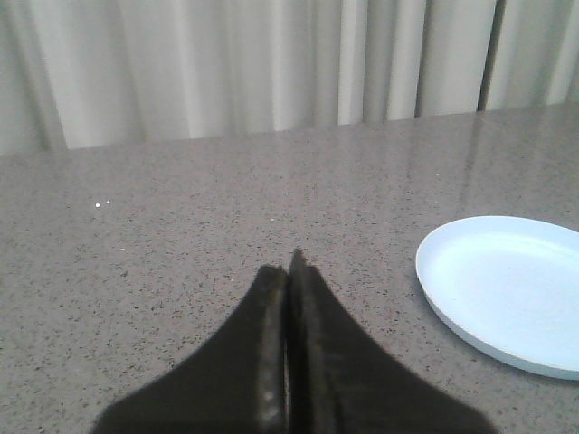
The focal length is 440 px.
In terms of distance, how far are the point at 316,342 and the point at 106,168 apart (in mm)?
590

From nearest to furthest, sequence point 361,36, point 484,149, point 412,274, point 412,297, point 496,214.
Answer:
point 412,297 < point 412,274 < point 496,214 < point 484,149 < point 361,36

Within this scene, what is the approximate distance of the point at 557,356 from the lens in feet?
1.02

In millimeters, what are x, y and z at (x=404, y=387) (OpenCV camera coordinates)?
(17, 28, 66)

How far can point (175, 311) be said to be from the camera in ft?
1.20

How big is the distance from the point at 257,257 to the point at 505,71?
0.58 m

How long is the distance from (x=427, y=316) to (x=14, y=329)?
0.33 metres

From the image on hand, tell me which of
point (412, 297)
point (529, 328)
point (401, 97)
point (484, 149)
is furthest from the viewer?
point (401, 97)

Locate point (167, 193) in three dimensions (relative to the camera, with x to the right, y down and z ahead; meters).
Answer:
(-0.149, -0.005, 0.542)

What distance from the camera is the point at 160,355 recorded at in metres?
0.33

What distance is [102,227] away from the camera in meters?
0.48

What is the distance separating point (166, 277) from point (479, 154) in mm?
449

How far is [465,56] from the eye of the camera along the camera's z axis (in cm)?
72.4

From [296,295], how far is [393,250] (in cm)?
33.8

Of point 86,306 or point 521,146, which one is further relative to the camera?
point 521,146

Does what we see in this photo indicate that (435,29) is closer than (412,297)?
No

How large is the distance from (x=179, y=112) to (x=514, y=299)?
0.52 meters

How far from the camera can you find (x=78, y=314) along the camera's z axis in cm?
36.5

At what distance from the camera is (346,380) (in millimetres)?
68

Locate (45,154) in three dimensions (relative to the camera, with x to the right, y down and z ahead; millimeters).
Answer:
(-359, -63, 656)

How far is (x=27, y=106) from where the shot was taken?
657 millimetres

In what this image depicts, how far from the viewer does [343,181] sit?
0.56 metres

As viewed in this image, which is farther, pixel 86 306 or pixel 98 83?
pixel 98 83
